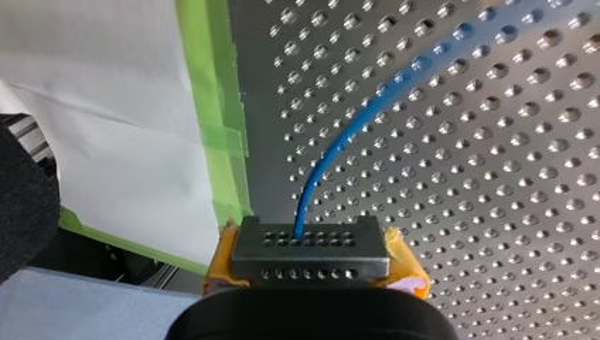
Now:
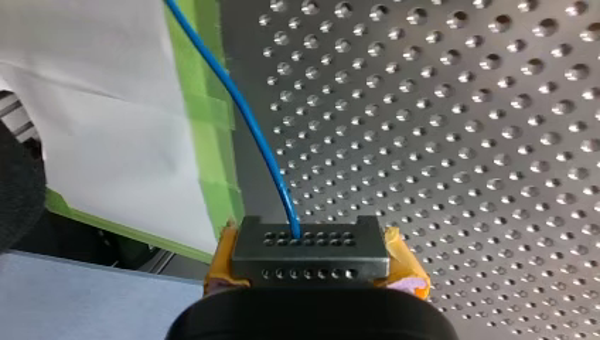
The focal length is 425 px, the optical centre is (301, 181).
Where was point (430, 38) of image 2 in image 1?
[435, 81]
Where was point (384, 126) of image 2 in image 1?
[391, 157]
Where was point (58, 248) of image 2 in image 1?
[65, 262]
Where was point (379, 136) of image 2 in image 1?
[386, 166]
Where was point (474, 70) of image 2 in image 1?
[476, 109]
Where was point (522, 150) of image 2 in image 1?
[521, 182]
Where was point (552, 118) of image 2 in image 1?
[548, 154]
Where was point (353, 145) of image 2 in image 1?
[361, 173]
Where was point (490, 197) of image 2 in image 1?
[491, 224]
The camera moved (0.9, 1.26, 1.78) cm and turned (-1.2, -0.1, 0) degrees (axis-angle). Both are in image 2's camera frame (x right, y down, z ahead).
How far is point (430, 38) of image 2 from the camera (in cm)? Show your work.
Match in image 1: (435, 81)
Lens distortion: small
Corrected for the turn = (435, 81) rotated by (1.2, 0.1, 0) degrees = (437, 71)
Shift in y = 71 - 38 = 33 px
Pixels from centre = 71 - 181 = -110 px
Depth = (focal length × move down - pixels from centre × move ahead) / shift = (425 × 1.26 - (-110) × 1.78) / 33 = (535.5 - (-195.8)) / 33 = 731.3 / 33 = 22.2 cm
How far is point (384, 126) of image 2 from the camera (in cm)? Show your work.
Match in image 1: (391, 157)
Lens distortion: small
Corrected for the turn = (391, 157) rotated by (1.2, 0.1, 0) degrees = (392, 148)
Shift in y = 148 - 126 = 22 px
Pixels from centre = 148 - 181 = -33 px
Depth = (focal length × move down - pixels from centre × move ahead) / shift = (425 × 1.26 - (-33) × 1.78) / 22 = (535.5 - (-58.74)) / 22 = 594.24 / 22 = 27.0 cm
